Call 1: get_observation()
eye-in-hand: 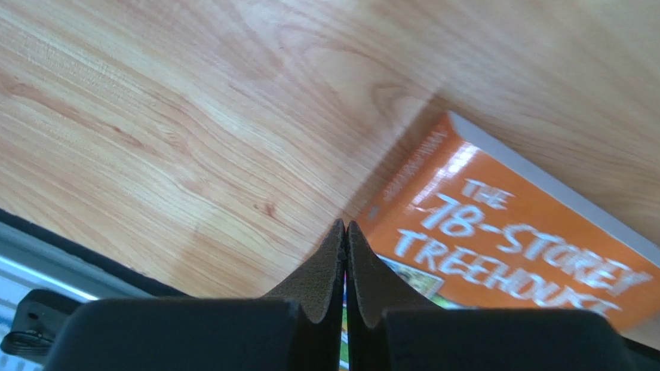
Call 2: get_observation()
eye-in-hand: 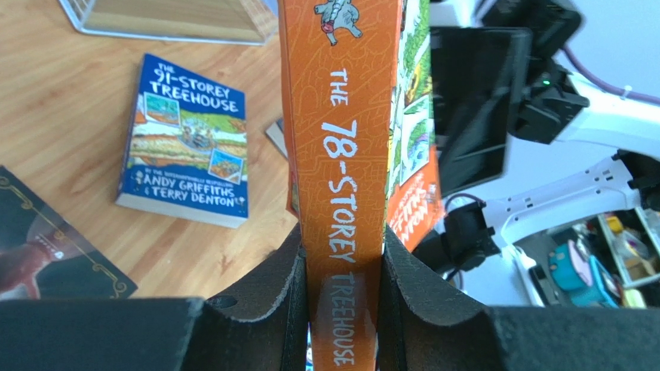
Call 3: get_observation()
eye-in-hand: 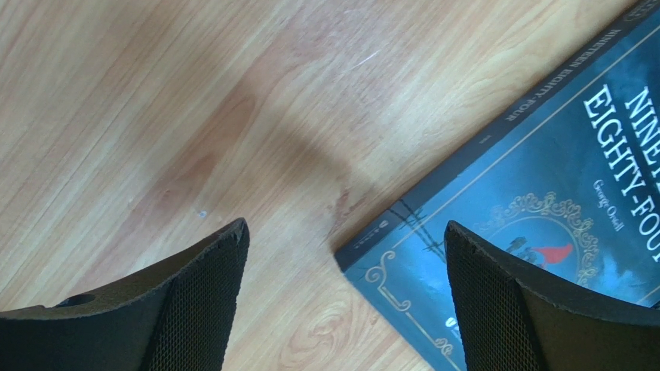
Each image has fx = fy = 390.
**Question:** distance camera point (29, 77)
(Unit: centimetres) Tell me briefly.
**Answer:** It's 13.2 centimeters away.

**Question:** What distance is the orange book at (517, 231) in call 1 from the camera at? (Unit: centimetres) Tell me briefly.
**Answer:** Looks like 15.7 centimeters.

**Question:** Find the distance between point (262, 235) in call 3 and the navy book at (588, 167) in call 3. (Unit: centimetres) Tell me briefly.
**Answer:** Roughly 15.9 centimeters.

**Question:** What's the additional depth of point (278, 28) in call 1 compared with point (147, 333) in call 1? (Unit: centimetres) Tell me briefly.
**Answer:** Looks like 11.5 centimeters.

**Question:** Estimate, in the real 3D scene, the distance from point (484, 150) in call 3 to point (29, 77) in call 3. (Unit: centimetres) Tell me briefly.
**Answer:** About 17.5 centimeters apart.

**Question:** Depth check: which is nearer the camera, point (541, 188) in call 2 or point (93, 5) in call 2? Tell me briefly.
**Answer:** The nearer one is point (93, 5) in call 2.

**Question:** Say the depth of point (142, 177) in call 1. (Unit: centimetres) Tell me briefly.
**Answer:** Depth: 19.4 centimeters.

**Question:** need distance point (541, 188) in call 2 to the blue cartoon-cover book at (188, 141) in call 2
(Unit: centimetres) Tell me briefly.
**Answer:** ~47.9 centimeters

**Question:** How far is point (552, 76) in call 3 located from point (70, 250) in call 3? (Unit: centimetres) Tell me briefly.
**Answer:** Straight line: 22.1 centimeters.

